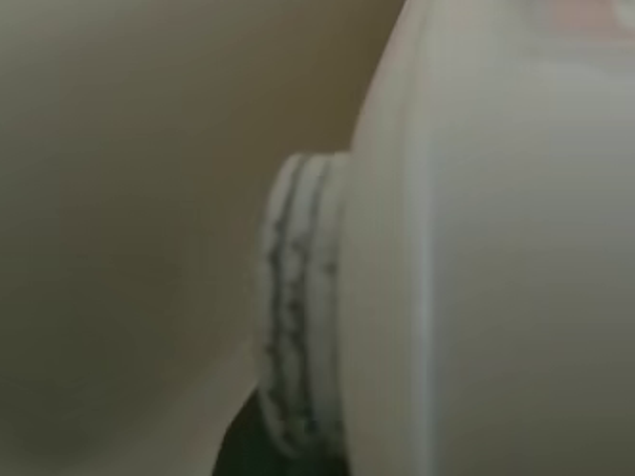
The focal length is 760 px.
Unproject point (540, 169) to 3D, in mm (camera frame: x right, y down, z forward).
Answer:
(18, -5, 58)

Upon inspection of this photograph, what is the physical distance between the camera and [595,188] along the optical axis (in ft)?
0.186

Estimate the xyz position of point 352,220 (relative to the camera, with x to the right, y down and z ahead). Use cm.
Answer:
(0.3, -0.1, 6.1)

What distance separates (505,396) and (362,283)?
0.046ft

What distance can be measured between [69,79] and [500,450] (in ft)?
0.215

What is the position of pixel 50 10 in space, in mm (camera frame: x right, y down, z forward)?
(-29, -25, 86)

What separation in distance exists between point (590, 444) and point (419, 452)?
0.040 feet

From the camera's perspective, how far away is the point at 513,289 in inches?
2.15

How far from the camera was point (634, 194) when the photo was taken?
0.056m

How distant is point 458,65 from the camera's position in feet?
0.220

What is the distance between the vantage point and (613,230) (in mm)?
55

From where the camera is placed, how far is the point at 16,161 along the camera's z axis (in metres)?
0.087

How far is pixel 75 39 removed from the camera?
0.297ft

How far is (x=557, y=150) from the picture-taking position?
59 millimetres

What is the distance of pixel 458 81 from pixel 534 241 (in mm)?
18

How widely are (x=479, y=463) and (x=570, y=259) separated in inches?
0.65

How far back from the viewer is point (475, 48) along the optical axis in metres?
0.070
